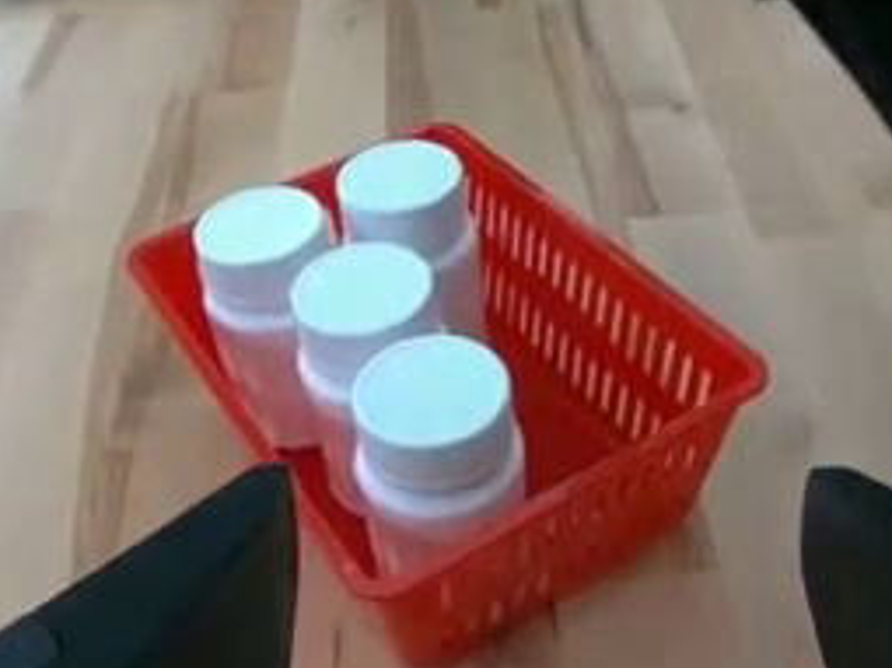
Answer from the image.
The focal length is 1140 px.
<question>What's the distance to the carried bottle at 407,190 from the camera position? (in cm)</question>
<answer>31.2 centimetres.</answer>
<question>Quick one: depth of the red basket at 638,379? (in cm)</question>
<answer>31.2 centimetres.</answer>
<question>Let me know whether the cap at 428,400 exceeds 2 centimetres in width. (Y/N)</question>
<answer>Y.</answer>
